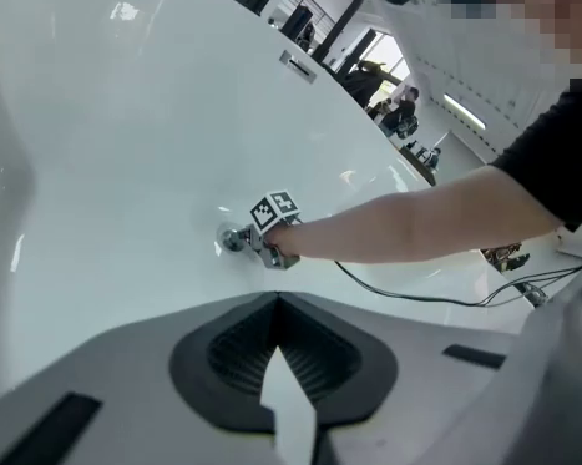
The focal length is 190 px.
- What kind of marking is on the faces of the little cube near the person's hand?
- The cube's faces have black-and-white square patterns, like printed tracking markers.
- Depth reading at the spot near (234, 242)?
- about 47.2 centimeters
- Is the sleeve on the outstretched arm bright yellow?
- No, it's black.
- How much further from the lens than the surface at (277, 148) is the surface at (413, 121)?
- about 175.1 centimeters
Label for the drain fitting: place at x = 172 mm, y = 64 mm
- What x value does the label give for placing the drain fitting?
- The label gives an x value of 172 mm.
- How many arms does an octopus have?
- Eight arms
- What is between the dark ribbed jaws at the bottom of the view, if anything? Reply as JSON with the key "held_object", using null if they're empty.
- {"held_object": null}
